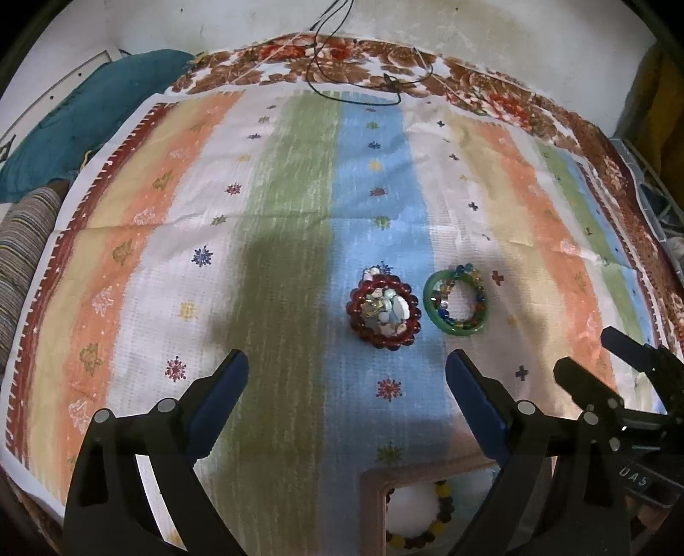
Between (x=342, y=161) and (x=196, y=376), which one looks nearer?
(x=196, y=376)

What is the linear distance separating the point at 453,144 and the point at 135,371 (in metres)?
0.56

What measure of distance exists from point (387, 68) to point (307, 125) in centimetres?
40.2

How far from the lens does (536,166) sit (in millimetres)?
436

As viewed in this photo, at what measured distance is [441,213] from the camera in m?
0.31

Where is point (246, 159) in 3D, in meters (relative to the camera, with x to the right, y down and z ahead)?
(-0.145, -0.177, 0.329)

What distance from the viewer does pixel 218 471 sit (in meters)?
0.15

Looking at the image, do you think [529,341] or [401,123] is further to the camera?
[401,123]

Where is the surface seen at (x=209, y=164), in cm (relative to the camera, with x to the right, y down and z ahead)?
(-20.2, -17.4, 32.1)

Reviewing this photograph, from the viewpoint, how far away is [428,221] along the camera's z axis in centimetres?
30.0

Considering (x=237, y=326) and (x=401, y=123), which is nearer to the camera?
(x=237, y=326)

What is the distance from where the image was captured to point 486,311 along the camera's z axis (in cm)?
25.0

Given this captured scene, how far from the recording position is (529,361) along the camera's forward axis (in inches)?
8.81

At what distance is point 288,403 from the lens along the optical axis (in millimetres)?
192

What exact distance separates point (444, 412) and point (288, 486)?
14.6 cm

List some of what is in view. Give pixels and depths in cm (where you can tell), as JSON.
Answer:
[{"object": "clear box", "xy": [372, 483]}, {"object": "green bangle", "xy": [431, 303]}, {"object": "striped cloth", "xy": [299, 214], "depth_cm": 29.0}, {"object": "teal cushion", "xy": [85, 119]}, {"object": "black cord", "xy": [355, 94]}, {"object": "black-and-yellow bead bracelet", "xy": [440, 513]}]

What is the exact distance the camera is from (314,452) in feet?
0.57

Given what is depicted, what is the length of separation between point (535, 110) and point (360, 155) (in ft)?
2.38
